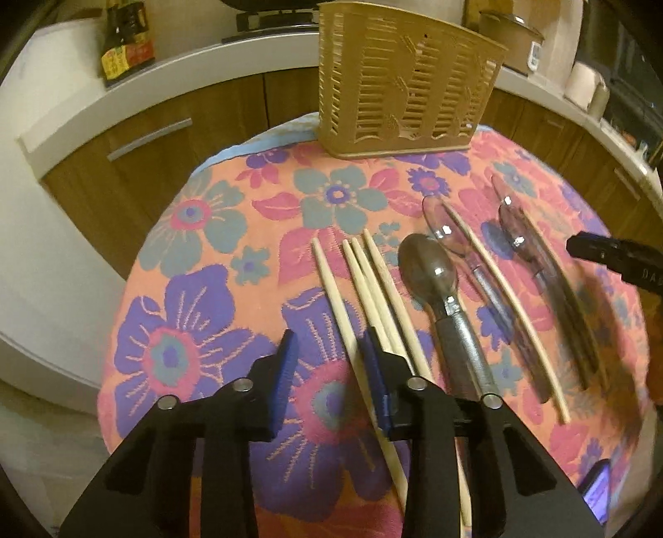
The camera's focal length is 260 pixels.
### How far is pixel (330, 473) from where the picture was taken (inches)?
3.7in

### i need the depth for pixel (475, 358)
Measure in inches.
4.8in

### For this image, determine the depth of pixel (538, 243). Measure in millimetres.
166mm

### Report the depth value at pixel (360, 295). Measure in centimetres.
14.2cm

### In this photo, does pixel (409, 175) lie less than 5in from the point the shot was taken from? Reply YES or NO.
NO

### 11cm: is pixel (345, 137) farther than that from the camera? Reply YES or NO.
YES

